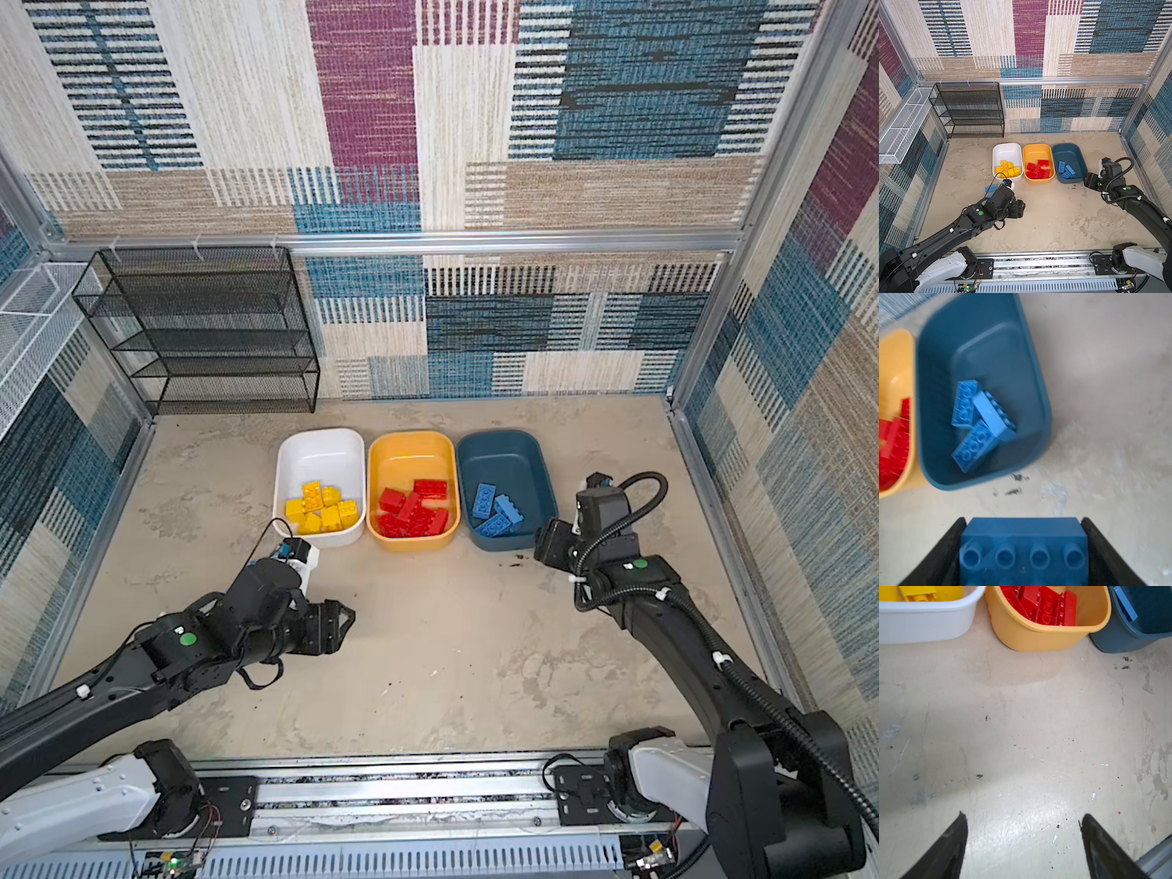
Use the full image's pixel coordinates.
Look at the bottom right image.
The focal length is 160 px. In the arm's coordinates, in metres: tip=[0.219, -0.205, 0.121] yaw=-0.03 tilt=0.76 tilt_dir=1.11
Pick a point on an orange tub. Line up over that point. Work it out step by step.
Orange tub: pixel (1040, 636)
Going straight down, the gripper lands at: (993, 793)
Gap right in the picture ≈ 0.037 m
Gap up in the picture ≈ 0.164 m
Picture right, in the arm's axes = (cos(yaw), sin(yaw)) = (cos(-0.03), sin(-0.03)) = (1.000, -0.030)
Picture up, in the arm's axes = (-sin(yaw), cos(yaw)) = (0.030, 1.000)
Move = gap right · picture right + gap up · picture up = 0.037 · (1.000, -0.030) + 0.164 · (0.030, 1.000) = (0.042, 0.163) m
Goal = tip + move = (0.219, -0.205) + (0.042, 0.163) = (0.261, -0.042) m
Length of the move = √(0.042² + 0.163²) = 0.168 m
Lined up before the move (within 0.02 m)? 0.168 ≥ 0.02, so no
